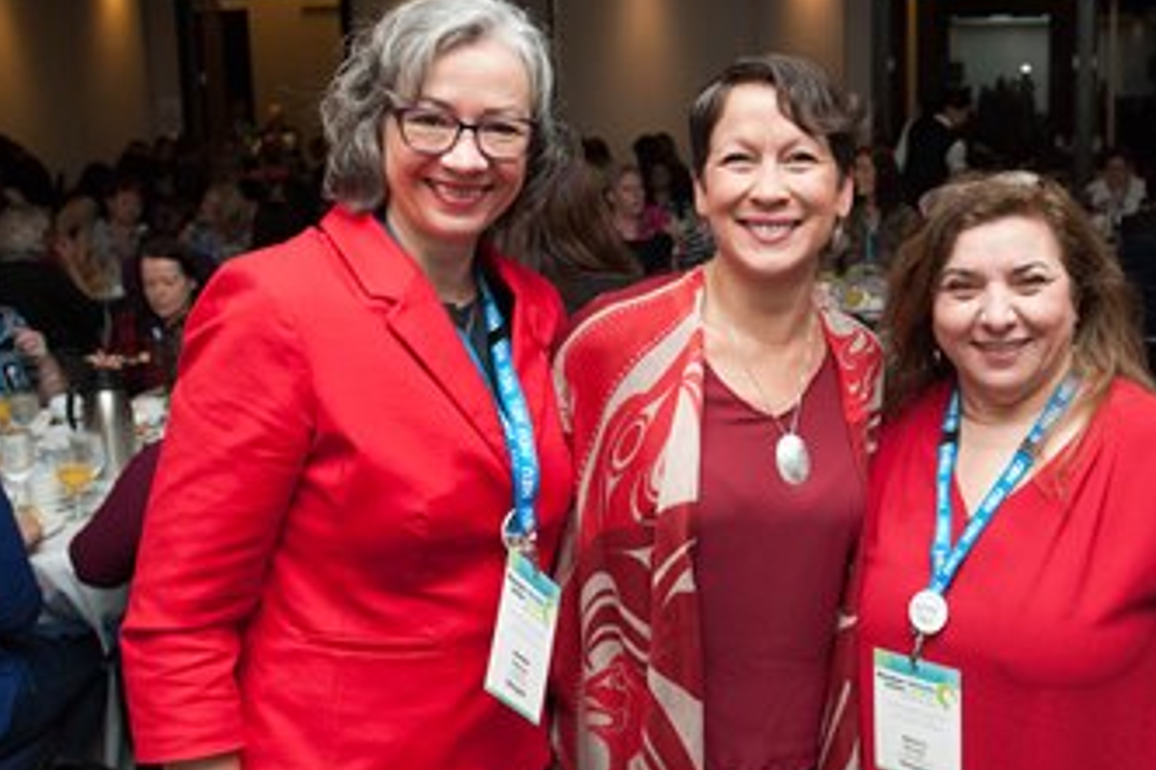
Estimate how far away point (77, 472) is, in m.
3.428
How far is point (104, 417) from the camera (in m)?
3.557
